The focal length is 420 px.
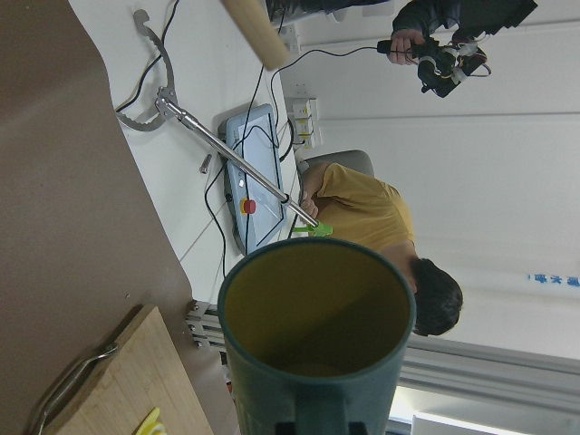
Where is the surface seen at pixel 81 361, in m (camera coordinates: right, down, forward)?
(-0.199, 0.135, 0.401)

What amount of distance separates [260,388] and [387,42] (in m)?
1.121

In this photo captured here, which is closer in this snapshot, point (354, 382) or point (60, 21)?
point (354, 382)

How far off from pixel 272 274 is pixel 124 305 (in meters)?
0.316

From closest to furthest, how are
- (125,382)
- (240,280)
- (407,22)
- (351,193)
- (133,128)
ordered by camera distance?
(240,280) < (125,382) < (133,128) < (407,22) < (351,193)

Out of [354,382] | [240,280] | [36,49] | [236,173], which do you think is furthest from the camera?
[236,173]

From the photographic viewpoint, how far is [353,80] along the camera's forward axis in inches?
91.56

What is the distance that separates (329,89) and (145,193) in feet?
6.870

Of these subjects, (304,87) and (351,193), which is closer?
(351,193)

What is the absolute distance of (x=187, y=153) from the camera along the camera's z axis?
0.718 m

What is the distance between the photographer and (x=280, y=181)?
40.68 inches

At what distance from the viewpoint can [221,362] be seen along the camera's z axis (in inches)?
25.39

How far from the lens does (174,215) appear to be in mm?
693

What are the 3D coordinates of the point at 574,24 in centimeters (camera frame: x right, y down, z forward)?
(125.1, -86.5, 184.3)

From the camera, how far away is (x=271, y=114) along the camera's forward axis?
0.968m

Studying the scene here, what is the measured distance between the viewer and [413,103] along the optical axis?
7.529ft

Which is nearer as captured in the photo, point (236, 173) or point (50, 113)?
point (50, 113)

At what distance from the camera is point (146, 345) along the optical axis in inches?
18.18

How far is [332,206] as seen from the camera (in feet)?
4.800

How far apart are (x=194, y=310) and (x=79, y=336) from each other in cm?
17.4

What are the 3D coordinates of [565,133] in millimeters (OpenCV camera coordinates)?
(1393, -437, 2122)

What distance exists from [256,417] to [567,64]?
7.722ft

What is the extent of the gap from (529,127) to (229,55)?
1.898m
